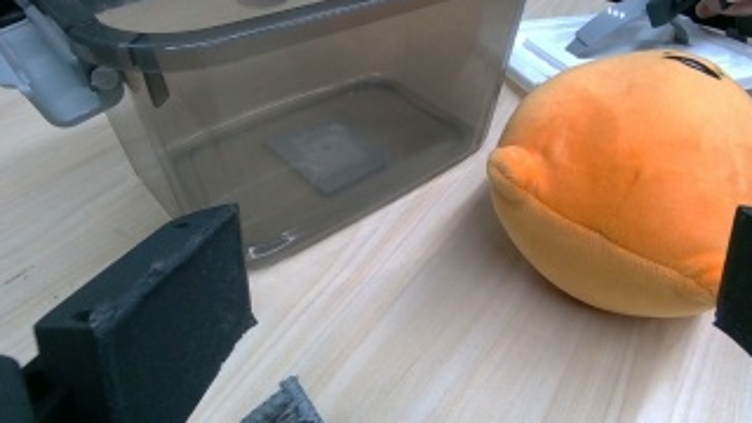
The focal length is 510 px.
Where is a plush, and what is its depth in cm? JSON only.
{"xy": [640, 184], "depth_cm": 19.1}
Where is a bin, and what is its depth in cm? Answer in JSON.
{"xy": [280, 85], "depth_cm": 19.7}
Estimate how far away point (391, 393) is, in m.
0.208
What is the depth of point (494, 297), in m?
0.249
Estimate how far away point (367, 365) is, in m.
0.216
